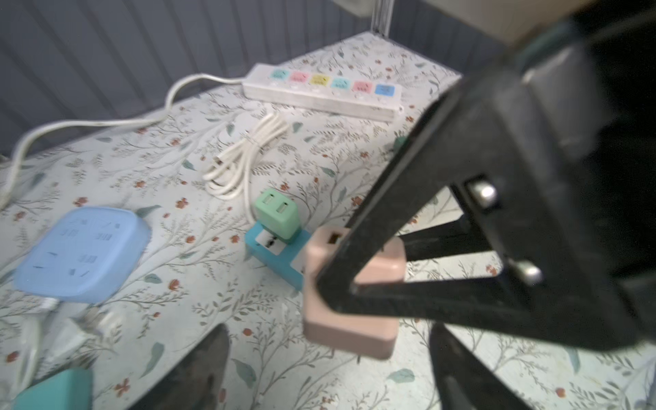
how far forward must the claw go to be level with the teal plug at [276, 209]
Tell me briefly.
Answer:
Still 13.8 centimetres.
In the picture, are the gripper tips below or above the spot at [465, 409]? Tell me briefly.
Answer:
In the picture, the gripper tips are above the spot at [465, 409].
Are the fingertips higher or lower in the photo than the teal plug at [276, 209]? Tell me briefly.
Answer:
In the photo, the fingertips appear lower than the teal plug at [276, 209].
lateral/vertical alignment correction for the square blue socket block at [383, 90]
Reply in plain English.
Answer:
10.9 centimetres right and 7.4 centimetres up to line up with the square blue socket block at [383, 90].
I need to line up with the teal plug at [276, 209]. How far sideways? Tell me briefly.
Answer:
About 4.8 centimetres left.
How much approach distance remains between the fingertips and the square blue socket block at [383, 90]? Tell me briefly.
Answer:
40.8 centimetres forward.
